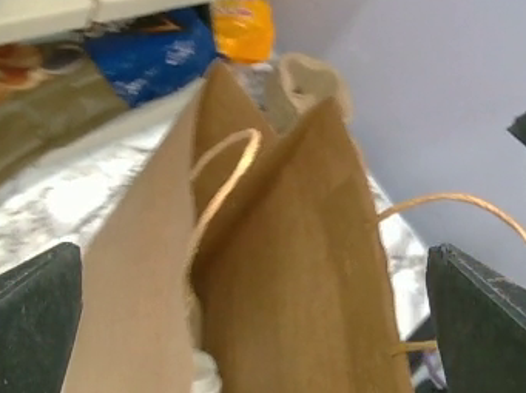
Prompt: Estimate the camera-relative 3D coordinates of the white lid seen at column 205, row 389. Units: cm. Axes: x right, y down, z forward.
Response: (-5.4, 15.1, 43.8)

